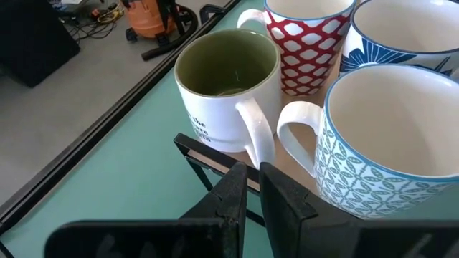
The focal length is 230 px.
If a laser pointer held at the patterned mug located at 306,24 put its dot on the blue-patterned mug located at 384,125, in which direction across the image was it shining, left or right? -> Right.
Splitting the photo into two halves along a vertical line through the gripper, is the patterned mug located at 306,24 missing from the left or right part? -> Left.
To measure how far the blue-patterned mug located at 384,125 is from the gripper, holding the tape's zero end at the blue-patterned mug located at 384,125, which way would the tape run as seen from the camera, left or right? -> Left.
